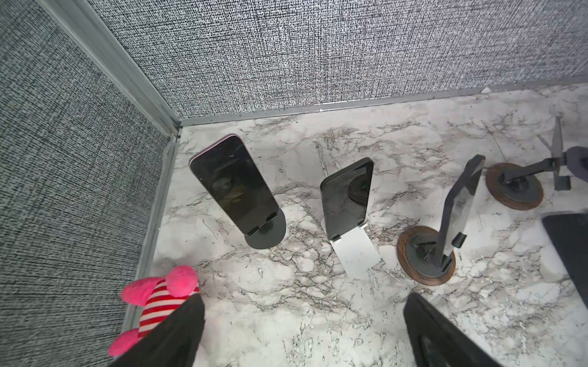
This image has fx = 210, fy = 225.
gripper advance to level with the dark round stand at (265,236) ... 25.0 cm
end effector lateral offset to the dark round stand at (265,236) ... left 6.7 cm
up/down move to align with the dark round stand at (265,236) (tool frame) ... down 16.4 cm
